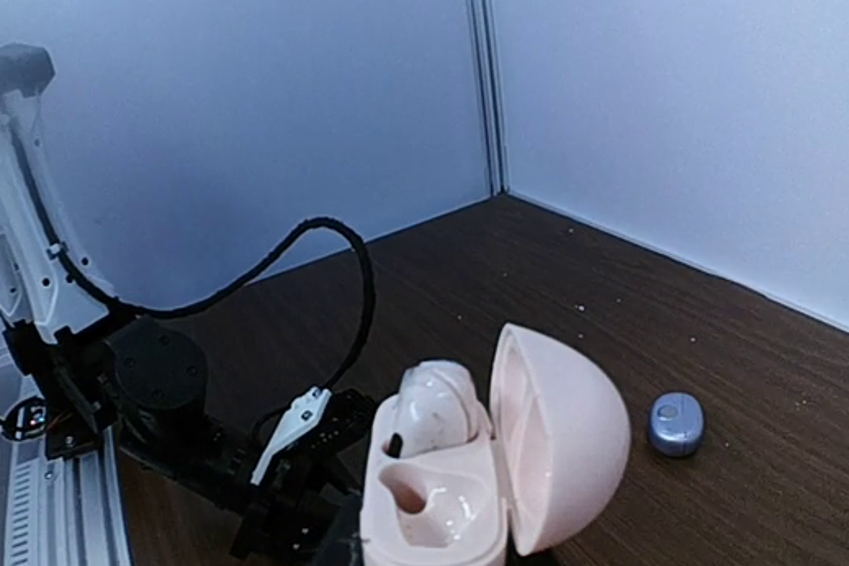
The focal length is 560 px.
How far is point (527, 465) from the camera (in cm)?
7.4
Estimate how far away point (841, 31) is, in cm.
43.0
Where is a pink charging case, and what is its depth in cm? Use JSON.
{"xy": [537, 473], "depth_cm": 7.1}
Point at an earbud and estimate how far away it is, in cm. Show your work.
Pixel: (435, 416)
Endpoints: (396, 408), (475, 408)
Span in the image = 475 - 396 = 79 px
True span ≈ 1.3 cm
Depth = focal length × true span / span in the image = 560 × 1.3 / 79 = 9.2 cm
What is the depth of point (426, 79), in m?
0.92
